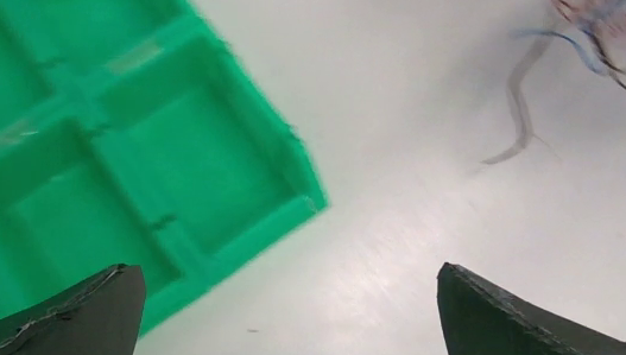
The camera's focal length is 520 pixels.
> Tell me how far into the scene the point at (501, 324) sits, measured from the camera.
4 inches
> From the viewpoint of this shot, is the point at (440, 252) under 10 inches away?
no
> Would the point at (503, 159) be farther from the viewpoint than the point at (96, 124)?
yes
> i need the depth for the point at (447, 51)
20 inches
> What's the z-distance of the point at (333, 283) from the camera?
18 inches
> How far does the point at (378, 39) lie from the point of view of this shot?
20 inches
